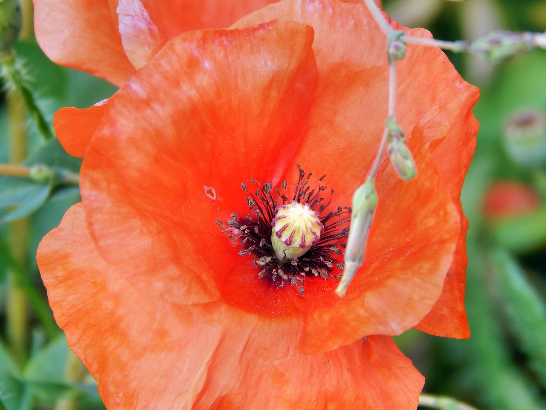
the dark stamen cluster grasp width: 19 millimetres
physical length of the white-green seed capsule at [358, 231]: 14 millimetres
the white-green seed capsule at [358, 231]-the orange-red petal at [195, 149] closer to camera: the white-green seed capsule
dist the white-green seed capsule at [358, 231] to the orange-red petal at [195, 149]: 33 millimetres
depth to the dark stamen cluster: 143 millimetres
